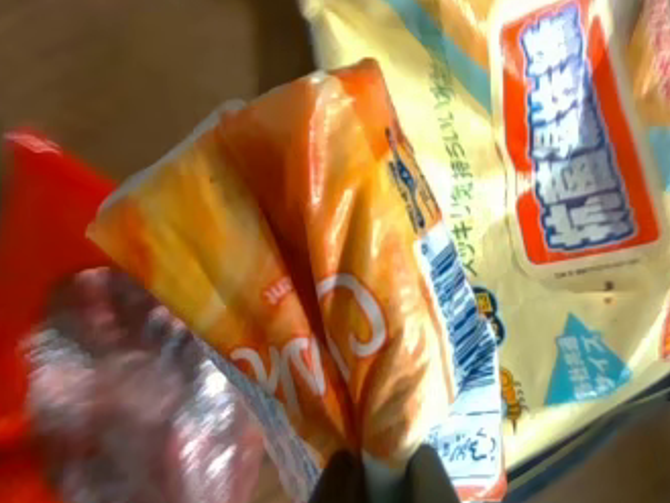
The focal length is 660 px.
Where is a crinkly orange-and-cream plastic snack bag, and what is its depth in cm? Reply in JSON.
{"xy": [277, 231], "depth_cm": 9.4}
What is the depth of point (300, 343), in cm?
9.1
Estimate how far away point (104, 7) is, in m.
0.200
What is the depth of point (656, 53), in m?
0.219
